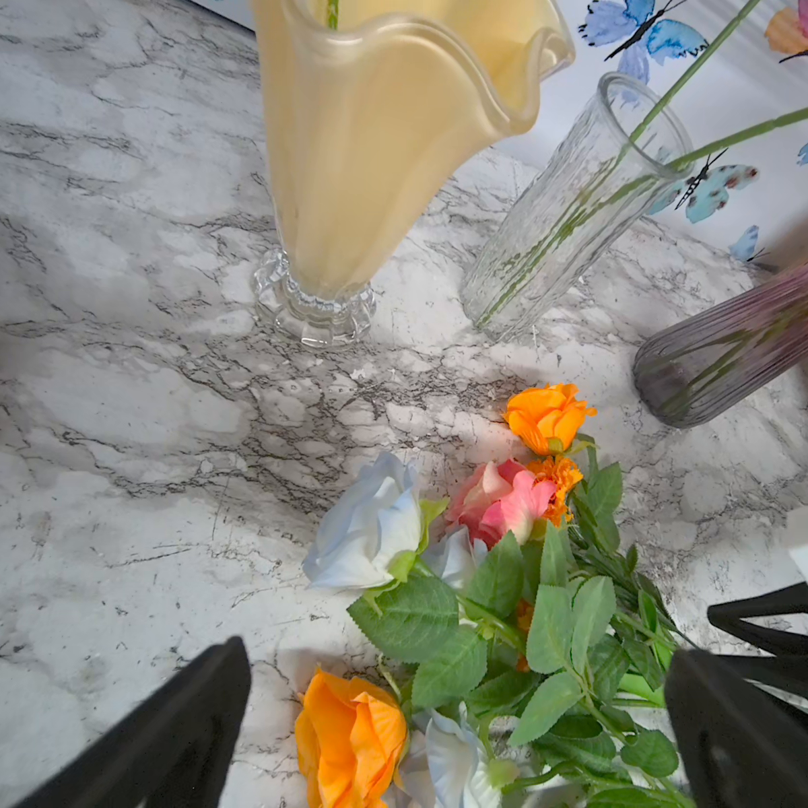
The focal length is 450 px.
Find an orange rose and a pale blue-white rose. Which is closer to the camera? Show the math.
Orange rose: pixel (349, 722), depth ~ 23.3 cm
Pale blue-white rose: pixel (371, 526), depth ~ 21.1 cm
Compare the depths: 21.1 < 23.3
Answer: pale blue-white rose
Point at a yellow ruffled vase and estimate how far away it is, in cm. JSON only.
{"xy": [393, 93], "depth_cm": 16.4}
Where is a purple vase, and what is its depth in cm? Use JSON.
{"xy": [703, 363], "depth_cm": 41.8}
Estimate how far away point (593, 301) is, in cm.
50.4
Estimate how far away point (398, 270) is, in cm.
39.6
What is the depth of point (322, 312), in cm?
32.4
